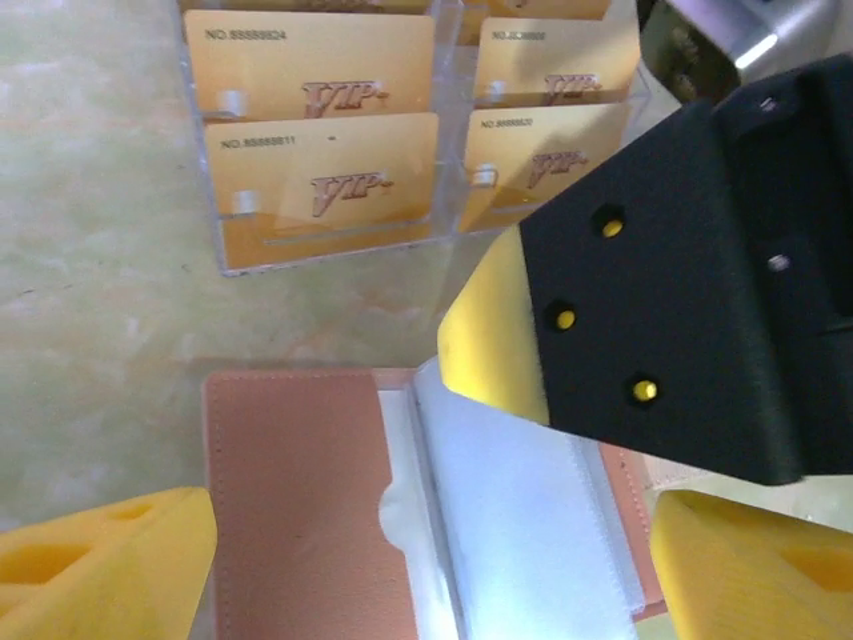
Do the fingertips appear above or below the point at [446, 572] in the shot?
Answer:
above
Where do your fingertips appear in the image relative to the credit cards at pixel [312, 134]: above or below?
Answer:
below
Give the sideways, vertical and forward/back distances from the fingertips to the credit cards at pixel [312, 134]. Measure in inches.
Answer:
left 1.7 inches, up 1.6 inches and forward 4.9 inches
